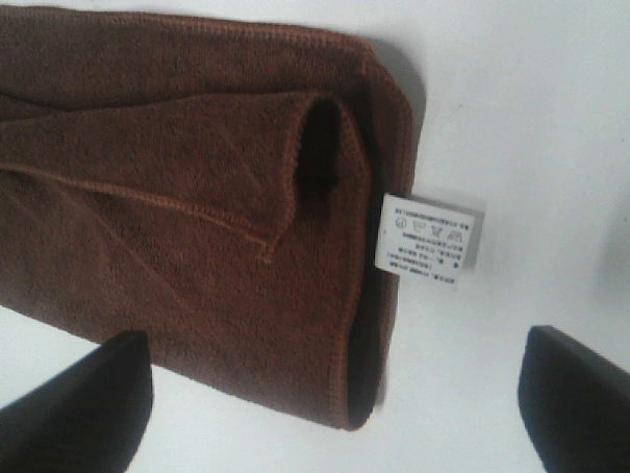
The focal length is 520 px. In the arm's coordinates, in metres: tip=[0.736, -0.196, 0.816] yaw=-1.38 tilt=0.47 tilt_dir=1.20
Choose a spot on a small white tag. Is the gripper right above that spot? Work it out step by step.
Small white tag: at (429, 243)
Going straight down, the gripper lands at: (405, 301)
Gap right in the picture ≈ 0.008 m
Gap up in the picture ≈ 0.022 m
Picture right, in the arm's axes = (cos(yaw), sin(yaw)) = (cos(-1.38), sin(-1.38)) = (0.190, -0.982)
Picture up, in the arm's axes = (-sin(yaw), cos(yaw)) = (0.982, 0.190)
Move = gap right * picture right + gap up * picture up = 0.008 * (0.190, -0.982) + 0.022 * (0.982, 0.190) = (0.023, -0.004) m
New position = tip + move = (0.736, -0.196) + (0.023, -0.004) = (0.759, -0.200) m
Length of the move = sqrt(0.023^2 + (-0.004)^2) = 0.023 m
Lined up (within 0.02 m)? 0.023 >= 0.02, so no
